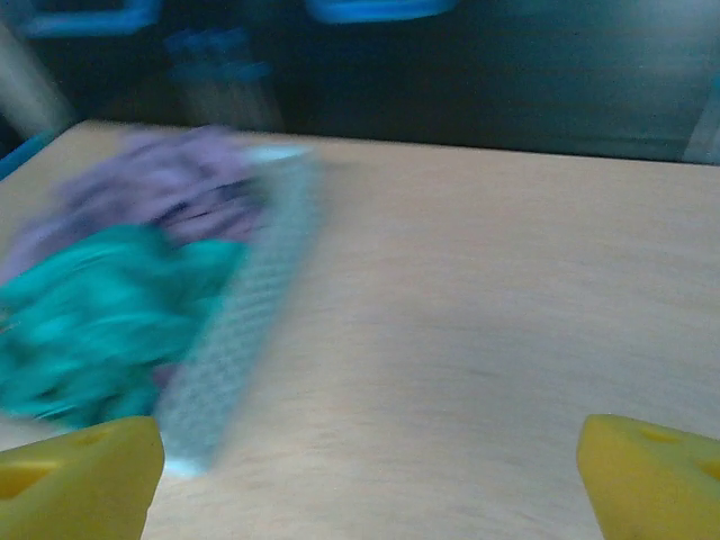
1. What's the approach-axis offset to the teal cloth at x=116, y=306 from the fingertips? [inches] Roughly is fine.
7 in along the approach axis.
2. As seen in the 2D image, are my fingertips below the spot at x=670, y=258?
Yes.
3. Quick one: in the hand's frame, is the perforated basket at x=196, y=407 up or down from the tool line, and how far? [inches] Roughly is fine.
Move the gripper 5 in down.
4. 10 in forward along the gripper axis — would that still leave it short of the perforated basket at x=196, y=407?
no
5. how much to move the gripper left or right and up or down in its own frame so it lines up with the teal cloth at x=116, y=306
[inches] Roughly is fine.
Move the gripper 7 in left and 3 in down.
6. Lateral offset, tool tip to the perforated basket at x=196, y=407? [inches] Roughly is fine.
Probably 4 in left.
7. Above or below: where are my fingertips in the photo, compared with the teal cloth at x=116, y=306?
In the photo, the fingertips are below the teal cloth at x=116, y=306.
